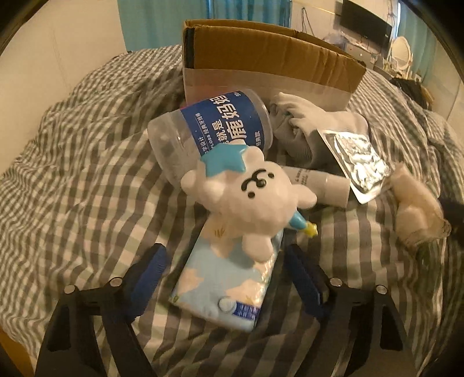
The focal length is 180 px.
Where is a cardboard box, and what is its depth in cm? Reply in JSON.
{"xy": [228, 55], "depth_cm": 11.2}
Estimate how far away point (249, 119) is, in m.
0.116
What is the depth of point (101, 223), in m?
0.121
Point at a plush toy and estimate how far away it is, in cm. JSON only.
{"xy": [247, 190], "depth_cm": 8.5}
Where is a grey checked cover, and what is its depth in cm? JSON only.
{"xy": [87, 198], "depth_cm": 13.2}
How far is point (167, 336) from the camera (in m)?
0.088
